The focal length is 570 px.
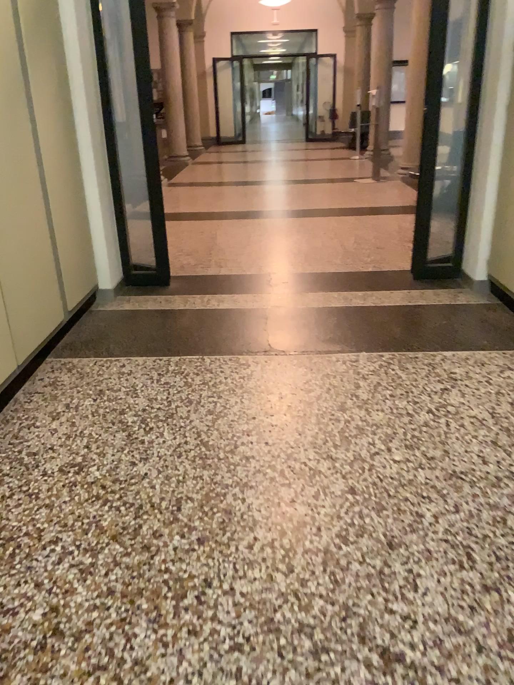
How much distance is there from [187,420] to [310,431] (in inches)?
20.9

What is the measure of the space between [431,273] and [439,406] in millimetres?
1856

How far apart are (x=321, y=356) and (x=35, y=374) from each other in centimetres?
147

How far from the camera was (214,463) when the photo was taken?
218cm

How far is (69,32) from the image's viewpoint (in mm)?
3289

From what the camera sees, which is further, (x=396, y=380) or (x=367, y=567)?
(x=396, y=380)

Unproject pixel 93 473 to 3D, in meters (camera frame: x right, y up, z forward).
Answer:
(-0.60, -0.52, 2.13)

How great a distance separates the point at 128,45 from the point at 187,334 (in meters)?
1.89

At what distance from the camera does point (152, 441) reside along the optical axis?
2.32 m

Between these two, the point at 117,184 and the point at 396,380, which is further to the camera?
the point at 117,184

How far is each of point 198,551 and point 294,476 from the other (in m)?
0.49

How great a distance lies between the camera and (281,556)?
1726mm

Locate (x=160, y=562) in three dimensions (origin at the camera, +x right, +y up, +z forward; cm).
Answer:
(-29, -68, 172)

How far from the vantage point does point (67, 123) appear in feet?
10.9

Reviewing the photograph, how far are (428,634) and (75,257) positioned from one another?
2788 mm

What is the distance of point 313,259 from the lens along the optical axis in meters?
4.68

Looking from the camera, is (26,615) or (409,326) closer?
(26,615)

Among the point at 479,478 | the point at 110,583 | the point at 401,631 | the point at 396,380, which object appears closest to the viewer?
the point at 401,631

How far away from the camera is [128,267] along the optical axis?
4340 millimetres

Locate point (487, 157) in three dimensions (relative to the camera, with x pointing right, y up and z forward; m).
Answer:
(1.44, 1.10, 3.56)

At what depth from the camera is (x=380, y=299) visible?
3762 millimetres

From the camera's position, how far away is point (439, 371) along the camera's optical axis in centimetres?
281

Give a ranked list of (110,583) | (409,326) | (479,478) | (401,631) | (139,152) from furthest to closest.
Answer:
(139,152), (409,326), (479,478), (110,583), (401,631)
